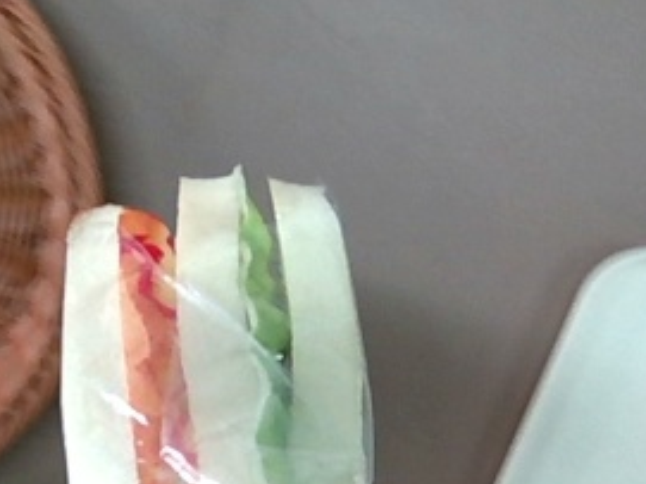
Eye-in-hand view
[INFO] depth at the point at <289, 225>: 17.6 cm
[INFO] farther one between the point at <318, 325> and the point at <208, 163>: the point at <208, 163>
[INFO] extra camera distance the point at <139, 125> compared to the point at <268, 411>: 31.1 cm
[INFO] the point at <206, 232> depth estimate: 17.3 cm
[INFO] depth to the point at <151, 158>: 45.7 cm
